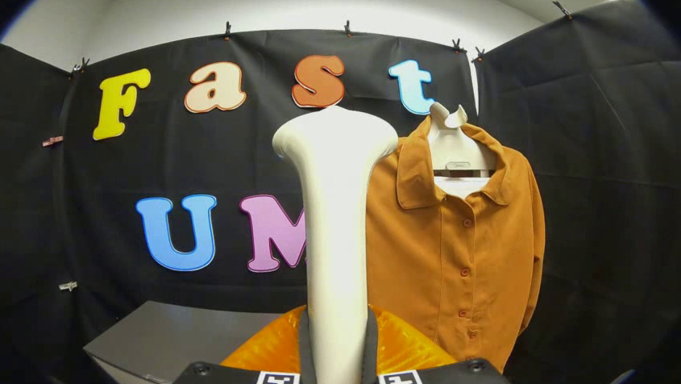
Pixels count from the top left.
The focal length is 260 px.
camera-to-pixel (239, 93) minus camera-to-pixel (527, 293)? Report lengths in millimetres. Roughly 417 mm.
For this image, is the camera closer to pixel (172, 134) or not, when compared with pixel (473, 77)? Yes.
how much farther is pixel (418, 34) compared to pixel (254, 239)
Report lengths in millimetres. My estimate is 156 mm.
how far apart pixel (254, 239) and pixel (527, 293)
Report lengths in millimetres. Somewhere around 810 mm.
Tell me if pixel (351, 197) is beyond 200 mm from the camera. No.
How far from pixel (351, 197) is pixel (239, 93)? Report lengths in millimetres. Roughly 877 mm in a straight line.
